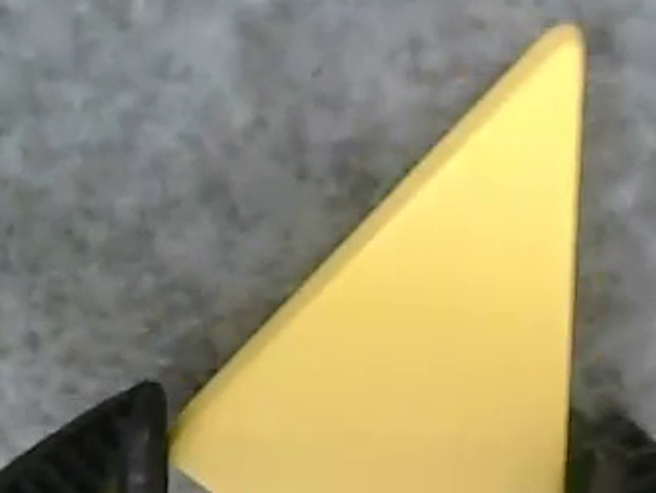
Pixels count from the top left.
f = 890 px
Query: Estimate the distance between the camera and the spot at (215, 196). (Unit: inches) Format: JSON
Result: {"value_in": 4.1}
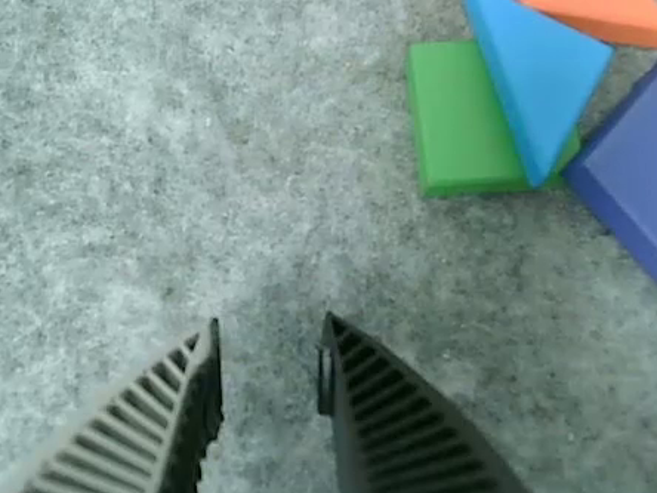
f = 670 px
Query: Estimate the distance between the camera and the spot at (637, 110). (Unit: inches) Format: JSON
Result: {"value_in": 5.9}
